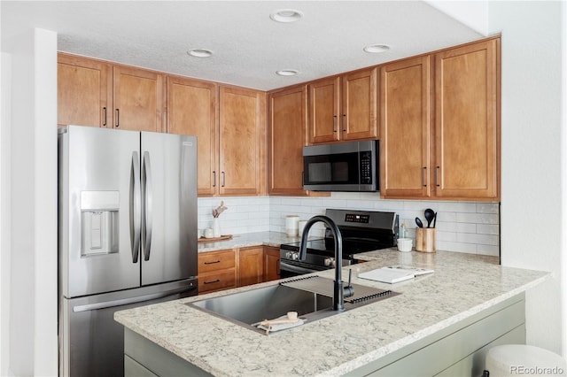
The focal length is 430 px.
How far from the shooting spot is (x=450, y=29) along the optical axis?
2.51 m

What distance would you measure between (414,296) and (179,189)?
5.93 feet

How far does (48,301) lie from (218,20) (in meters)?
1.91

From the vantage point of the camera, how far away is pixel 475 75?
2.72m

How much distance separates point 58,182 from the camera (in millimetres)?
2648

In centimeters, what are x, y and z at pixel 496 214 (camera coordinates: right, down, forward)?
(144, 18, 292)

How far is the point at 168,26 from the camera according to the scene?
2438 mm

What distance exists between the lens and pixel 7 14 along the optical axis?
230 cm

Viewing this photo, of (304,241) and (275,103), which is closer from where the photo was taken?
(304,241)

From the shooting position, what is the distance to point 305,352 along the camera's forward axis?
129cm

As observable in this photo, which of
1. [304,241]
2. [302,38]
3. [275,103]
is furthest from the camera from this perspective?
[275,103]

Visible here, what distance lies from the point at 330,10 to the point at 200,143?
1.86m

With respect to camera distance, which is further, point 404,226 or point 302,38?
point 404,226

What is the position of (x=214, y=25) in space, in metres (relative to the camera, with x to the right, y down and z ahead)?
(-0.39, -0.92, 2.42)

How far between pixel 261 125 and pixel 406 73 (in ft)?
5.16

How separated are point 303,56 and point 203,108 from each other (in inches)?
44.0

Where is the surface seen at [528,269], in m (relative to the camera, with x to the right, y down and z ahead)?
(1.40, 0.46, 2.46)

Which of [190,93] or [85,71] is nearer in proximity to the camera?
[85,71]

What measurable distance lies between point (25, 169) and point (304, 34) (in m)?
1.96

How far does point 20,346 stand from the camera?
299 cm

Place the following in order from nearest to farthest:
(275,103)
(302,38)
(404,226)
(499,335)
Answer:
(499,335) < (302,38) < (404,226) < (275,103)

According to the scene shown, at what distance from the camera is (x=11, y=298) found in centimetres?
315

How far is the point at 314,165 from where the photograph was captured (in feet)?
12.2
